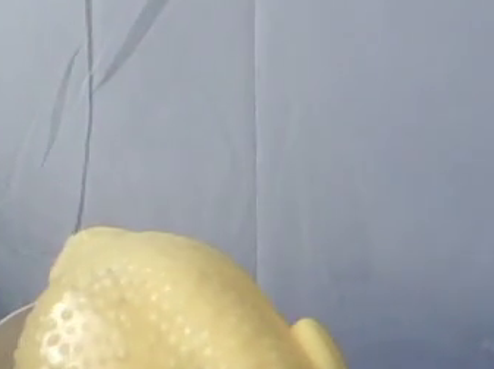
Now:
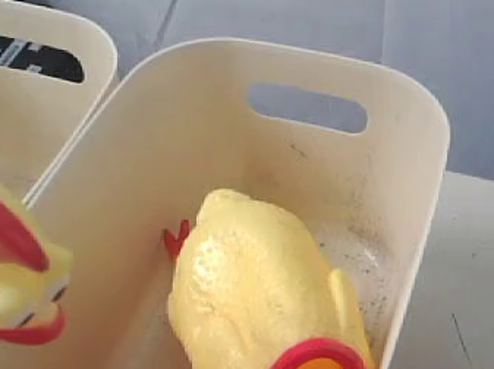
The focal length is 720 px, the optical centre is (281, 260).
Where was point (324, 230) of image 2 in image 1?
out of view
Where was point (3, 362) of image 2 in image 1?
out of view
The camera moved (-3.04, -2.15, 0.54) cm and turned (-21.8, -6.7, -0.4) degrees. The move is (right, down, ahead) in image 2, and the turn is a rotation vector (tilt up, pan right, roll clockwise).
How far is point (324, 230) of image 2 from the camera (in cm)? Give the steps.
Match in image 1: out of view, so can't triangulate
Depth ≈ 49.2 cm
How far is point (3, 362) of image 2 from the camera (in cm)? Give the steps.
Match in image 1: out of view, so can't triangulate
Depth ≈ 31.9 cm
